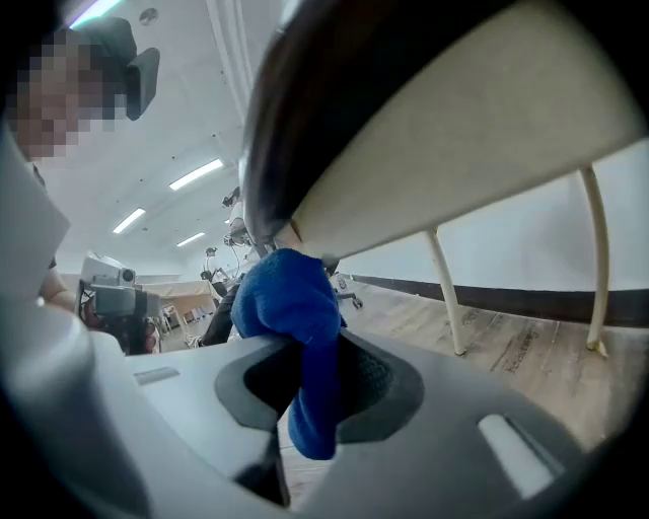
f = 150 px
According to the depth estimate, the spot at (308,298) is 0.3 ft from the camera.
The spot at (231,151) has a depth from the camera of 9.7 ft.
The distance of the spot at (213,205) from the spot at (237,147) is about 7.9 ft.
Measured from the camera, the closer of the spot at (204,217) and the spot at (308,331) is the spot at (308,331).
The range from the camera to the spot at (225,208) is 16.0 ft.
